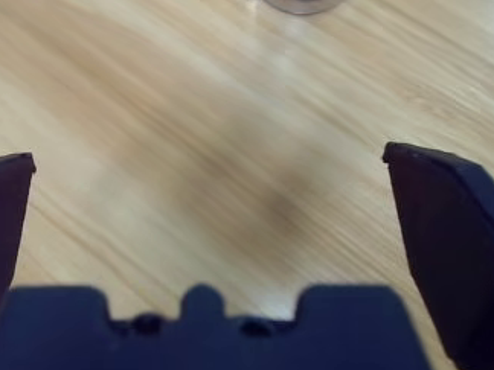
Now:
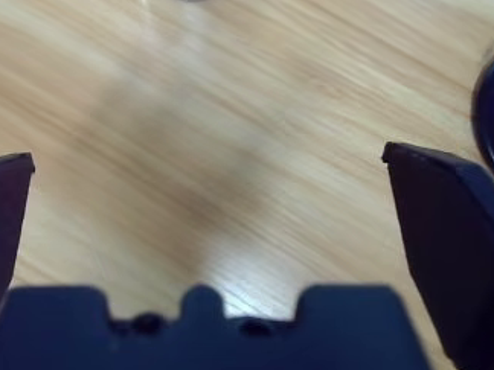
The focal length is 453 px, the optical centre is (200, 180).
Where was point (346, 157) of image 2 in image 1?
hidden
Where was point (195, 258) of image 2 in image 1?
[281, 264]
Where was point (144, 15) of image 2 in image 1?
[251, 27]
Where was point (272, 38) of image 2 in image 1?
[378, 56]
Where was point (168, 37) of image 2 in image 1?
[274, 47]
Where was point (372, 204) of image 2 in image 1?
hidden
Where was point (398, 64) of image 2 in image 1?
out of view
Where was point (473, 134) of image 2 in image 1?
out of view
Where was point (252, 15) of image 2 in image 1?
[359, 33]
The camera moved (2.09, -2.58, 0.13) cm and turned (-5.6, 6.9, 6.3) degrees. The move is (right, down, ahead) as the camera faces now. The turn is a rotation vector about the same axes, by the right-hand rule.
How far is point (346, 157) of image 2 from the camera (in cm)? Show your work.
Same point in image 1: hidden, so can't triangulate
Depth by eye ~ 26.9 cm
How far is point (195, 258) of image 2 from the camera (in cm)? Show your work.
Same point in image 1: (281, 264)
Lens distortion: small
Corrected for the turn = (281, 264) rotated by (5.6, -6.9, -6.3) degrees = (231, 212)
Parallax in y = 212 - 258 = -46 px
Pixels from centre = 212 - 180 = 32 px
Depth = (focal length * move down - pixels from centre * move ahead) / parallax = (453 * (-2.58) - 32 * 0.13) / (-46) = (-1168.74 - 4.16) / (-46) = -1172.9 / (-46) = 25.5 cm
